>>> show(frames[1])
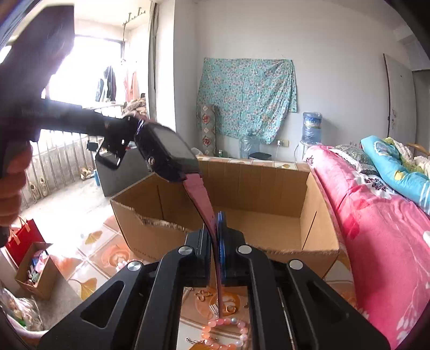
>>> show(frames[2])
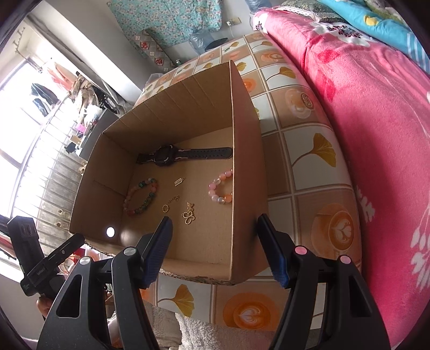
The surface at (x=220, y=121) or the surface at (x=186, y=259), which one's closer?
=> surface at (x=186, y=259)
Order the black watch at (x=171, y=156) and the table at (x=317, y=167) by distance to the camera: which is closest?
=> table
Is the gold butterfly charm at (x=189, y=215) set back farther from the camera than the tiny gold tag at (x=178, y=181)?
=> No
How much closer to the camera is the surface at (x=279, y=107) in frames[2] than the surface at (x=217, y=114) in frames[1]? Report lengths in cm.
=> 193.8
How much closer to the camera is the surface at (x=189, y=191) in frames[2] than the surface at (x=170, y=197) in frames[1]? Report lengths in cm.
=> 11.4
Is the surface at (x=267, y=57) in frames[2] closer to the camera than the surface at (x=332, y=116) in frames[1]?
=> Yes
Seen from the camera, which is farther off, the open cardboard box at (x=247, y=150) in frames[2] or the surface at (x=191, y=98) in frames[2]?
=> surface at (x=191, y=98) in frames[2]
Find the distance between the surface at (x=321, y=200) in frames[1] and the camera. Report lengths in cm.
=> 20.1
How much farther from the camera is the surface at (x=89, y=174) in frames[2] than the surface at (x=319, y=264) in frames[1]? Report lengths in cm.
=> 14.2
